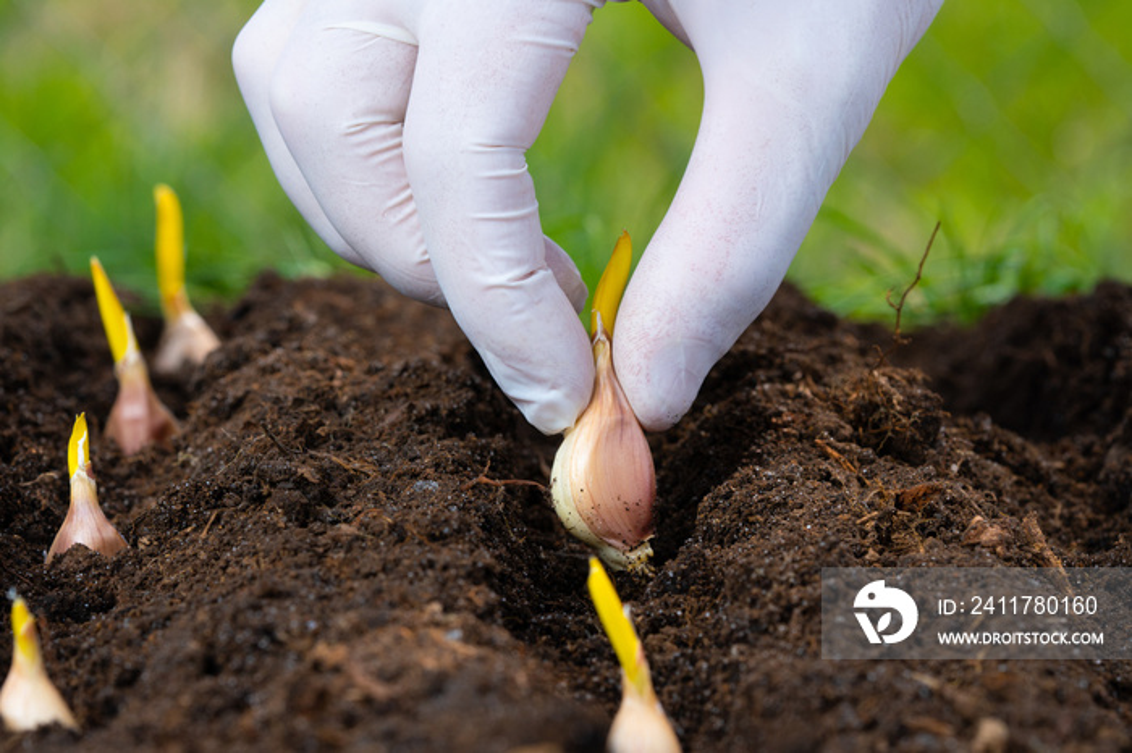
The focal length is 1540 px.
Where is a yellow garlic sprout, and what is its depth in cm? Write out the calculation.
Position in the image: (608, 450)
Edges: (612, 566), (618, 239)
Span in the image = √((618 − 612)² + (566 − 239)²) = 327 px
True span ≈ 5.5 cm
Depth = focal length × true span ÷ span in the image = 1540 × 5.5 ÷ 327 = 25.9 cm
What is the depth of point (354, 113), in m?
0.273
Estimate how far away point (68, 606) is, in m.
0.246
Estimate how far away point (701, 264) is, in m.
0.259
